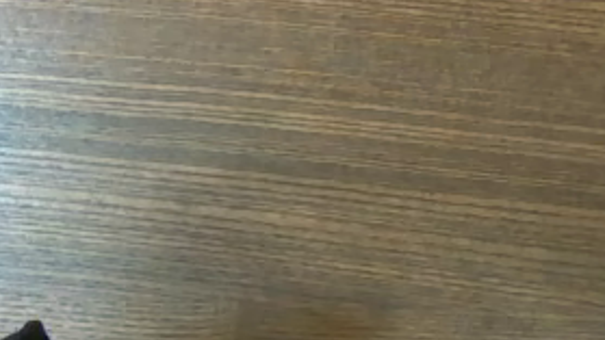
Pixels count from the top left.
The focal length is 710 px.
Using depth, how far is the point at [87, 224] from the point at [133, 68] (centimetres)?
~5.5 cm.

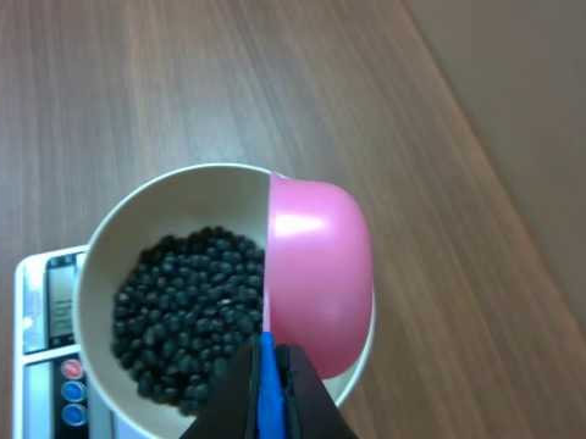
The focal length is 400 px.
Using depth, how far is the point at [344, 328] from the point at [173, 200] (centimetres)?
~17.6 cm.

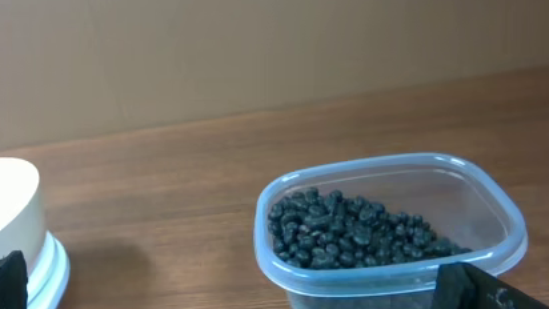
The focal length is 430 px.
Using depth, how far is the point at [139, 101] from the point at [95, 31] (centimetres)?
~11.7 cm.

